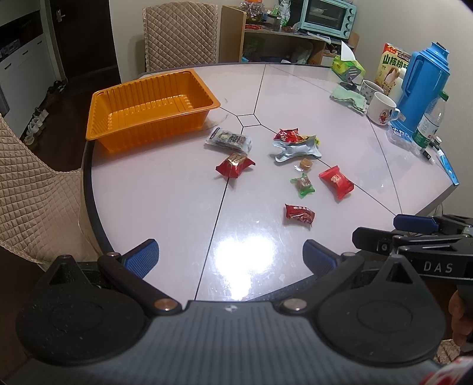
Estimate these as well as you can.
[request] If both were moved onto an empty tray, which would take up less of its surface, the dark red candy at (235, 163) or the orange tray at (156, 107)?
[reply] the dark red candy
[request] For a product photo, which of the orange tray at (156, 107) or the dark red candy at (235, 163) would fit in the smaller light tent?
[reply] the dark red candy
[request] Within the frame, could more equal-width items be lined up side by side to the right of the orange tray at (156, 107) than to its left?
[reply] yes
